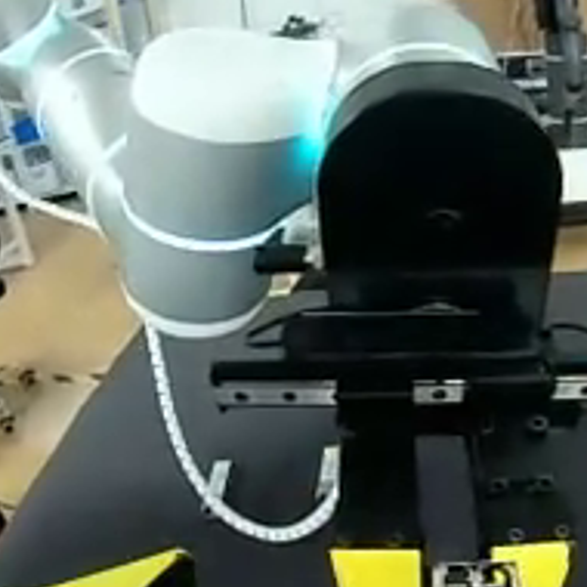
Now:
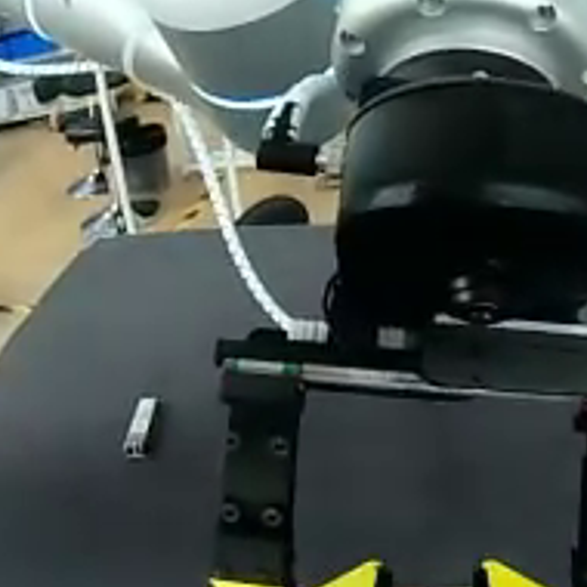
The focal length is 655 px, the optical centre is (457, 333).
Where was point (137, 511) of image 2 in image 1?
[219, 563]
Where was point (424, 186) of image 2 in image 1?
moved
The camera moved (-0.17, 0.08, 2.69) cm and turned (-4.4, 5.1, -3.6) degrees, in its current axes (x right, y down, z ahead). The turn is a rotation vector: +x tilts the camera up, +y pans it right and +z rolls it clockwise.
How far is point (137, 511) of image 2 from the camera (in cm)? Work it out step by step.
Same point in image 1: (219, 563)
Lens distortion: too large to triangulate
Depth by eye ≈ 36.9 cm
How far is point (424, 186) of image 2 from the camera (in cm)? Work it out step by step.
Same point in image 1: it moved, so can't triangulate
Depth by eye ≈ 11.5 cm
